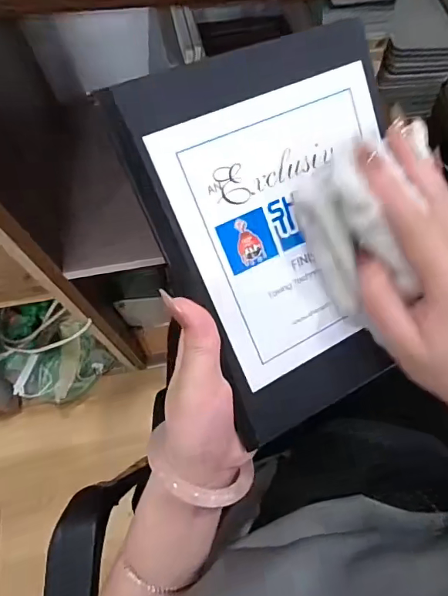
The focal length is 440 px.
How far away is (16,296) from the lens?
944 millimetres

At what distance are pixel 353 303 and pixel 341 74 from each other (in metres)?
0.129

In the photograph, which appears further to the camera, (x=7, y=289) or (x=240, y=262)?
(x=7, y=289)

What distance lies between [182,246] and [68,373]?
31.89 inches

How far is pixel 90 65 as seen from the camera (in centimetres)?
68.4

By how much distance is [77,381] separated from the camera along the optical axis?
990 millimetres

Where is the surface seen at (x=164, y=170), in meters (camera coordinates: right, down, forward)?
(-0.028, -0.064, 0.215)

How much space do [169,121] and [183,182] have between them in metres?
0.030

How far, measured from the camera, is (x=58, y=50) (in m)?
0.646

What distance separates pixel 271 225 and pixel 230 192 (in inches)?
1.17

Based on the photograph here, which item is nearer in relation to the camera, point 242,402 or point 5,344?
point 242,402

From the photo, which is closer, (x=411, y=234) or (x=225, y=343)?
(x=411, y=234)

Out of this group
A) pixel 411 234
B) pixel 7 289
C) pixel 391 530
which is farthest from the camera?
pixel 7 289

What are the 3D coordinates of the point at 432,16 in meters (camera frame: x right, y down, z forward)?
(0.269, -0.363, 0.511)

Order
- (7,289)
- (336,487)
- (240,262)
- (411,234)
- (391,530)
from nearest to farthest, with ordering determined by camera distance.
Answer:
(411,234)
(240,262)
(391,530)
(336,487)
(7,289)

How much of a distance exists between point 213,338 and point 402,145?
14.6 centimetres

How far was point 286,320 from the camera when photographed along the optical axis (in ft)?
0.837

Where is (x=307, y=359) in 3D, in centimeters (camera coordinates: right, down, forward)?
(5.2, 3.6, 26.6)

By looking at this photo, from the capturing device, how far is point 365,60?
0.758 feet

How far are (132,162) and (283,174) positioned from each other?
8.0cm

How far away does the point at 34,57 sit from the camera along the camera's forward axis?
63.2 cm

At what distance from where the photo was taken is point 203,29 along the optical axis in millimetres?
550

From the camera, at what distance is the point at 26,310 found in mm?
950
